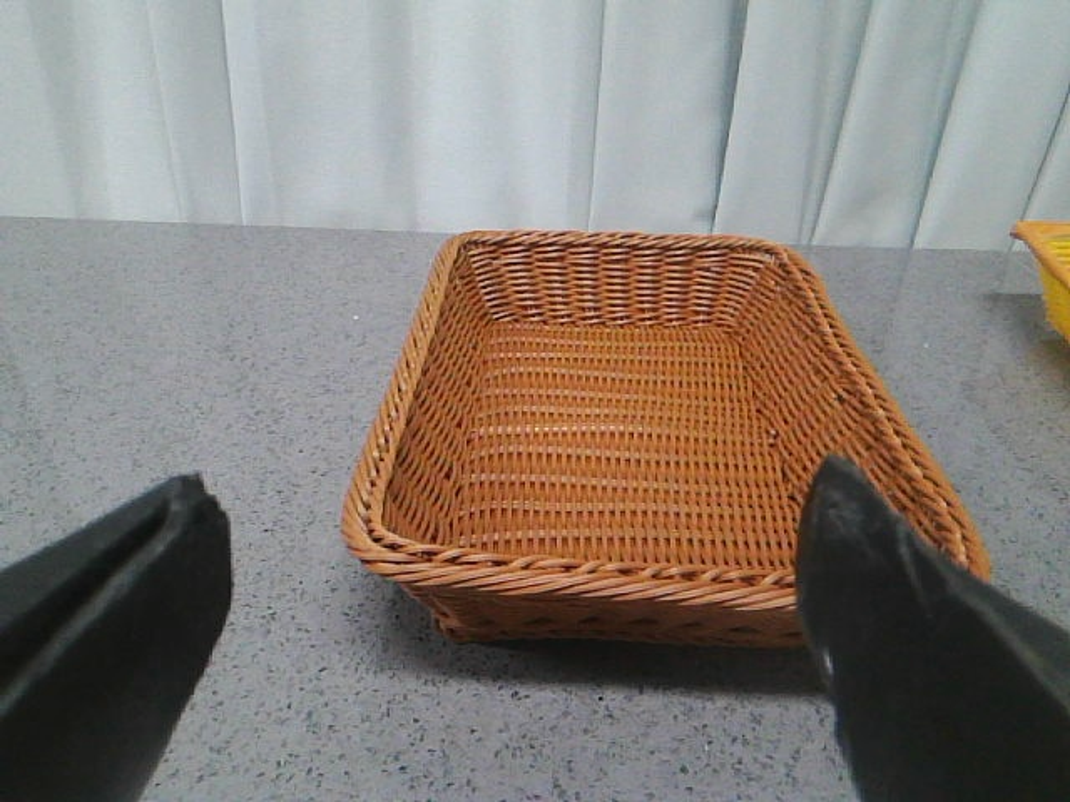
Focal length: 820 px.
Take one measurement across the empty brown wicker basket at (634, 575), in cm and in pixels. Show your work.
Physical span ≈ 24.4 cm
Edges: (370, 433), (921, 443)
Span in the image = √((921 − 370)² + (443 − 433)²) = 551 px
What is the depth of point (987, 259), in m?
0.750
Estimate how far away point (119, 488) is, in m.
0.425
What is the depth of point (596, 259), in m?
0.572
